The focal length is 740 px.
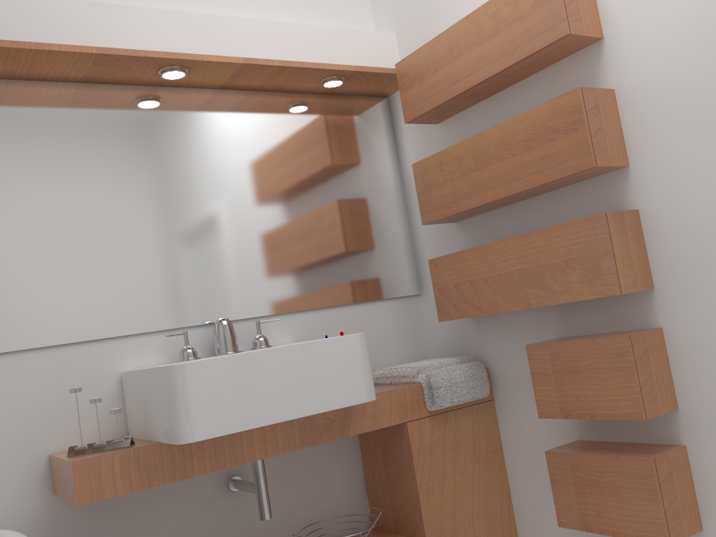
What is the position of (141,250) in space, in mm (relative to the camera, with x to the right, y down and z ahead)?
(-749, -64, 2588)

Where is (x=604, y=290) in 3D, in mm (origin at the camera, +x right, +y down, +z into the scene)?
(724, 66, 2154)

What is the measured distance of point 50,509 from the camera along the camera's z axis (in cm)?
233

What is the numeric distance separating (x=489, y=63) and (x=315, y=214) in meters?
0.92

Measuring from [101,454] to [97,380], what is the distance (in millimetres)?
404

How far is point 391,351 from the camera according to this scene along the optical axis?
307 cm

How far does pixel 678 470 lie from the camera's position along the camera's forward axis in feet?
6.96

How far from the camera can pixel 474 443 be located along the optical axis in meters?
2.77

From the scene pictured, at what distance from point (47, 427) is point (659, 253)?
1.96 m

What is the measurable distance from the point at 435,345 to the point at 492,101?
1049 mm

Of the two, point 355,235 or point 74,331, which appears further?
point 355,235

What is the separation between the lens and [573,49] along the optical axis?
232 centimetres

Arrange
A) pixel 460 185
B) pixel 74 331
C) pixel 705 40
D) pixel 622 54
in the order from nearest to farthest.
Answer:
pixel 705 40, pixel 622 54, pixel 74 331, pixel 460 185

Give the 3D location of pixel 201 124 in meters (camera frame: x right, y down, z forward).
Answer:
(-0.59, -0.54, 2.77)

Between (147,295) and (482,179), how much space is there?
48.3 inches

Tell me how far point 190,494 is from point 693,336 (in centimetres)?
170

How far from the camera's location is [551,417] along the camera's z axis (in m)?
2.38

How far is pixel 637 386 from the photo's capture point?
2088 millimetres

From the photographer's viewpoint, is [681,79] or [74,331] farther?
[74,331]

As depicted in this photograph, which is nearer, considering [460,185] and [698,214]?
[698,214]

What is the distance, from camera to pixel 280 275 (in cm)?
285

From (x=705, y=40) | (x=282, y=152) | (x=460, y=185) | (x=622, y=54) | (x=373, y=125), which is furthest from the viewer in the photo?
(x=373, y=125)

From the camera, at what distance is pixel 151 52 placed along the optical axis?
96.0 inches
